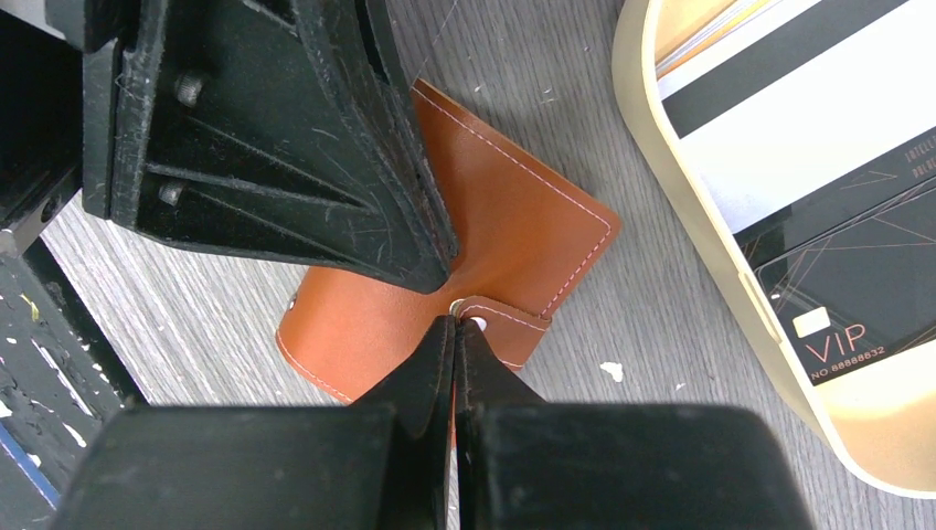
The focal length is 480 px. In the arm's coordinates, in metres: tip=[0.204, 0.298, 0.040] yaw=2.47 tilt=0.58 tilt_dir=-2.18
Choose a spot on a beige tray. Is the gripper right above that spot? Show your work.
Beige tray: at (869, 411)
Going straight down, the gripper lands at: (457, 295)
Error right in the image ≈ 0.152 m
Error up in the image ≈ -0.039 m
Image right, in the arm's axes = (cos(yaw), sin(yaw)) = (cos(2.47), sin(2.47)) = (-0.783, 0.622)
Image up, in the arm's axes = (-sin(yaw), cos(yaw)) = (-0.622, -0.783)
Move = error right · image right + error up · image up = 0.152 · (-0.783, 0.622) + (-0.039) · (-0.622, -0.783) = (-0.095, 0.125) m
New position = tip + move = (0.204, 0.298) + (-0.095, 0.125) = (0.109, 0.423) m
Length of the move = √((-0.095)² + 0.125²) = 0.157 m
Lined up (within 0.02 m)? 0.157 ≥ 0.02, so no
